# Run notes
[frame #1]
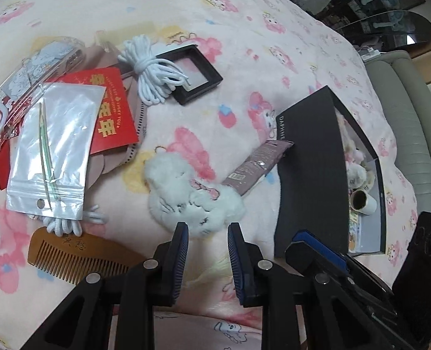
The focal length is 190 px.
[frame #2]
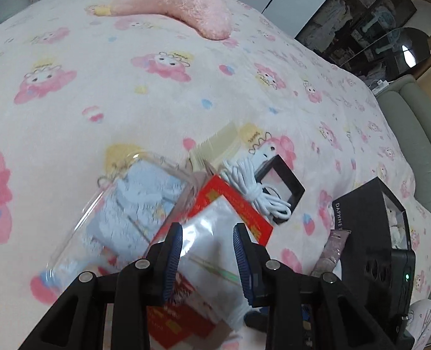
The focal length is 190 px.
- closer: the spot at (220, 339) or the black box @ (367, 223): spot at (220, 339)
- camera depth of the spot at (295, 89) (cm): 41.9
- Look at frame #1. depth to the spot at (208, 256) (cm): 18.2
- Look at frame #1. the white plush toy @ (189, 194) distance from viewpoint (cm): 15.8
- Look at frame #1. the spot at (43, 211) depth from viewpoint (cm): 9.8
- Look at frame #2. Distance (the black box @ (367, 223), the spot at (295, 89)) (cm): 34.6
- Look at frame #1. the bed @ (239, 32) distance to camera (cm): 29.6
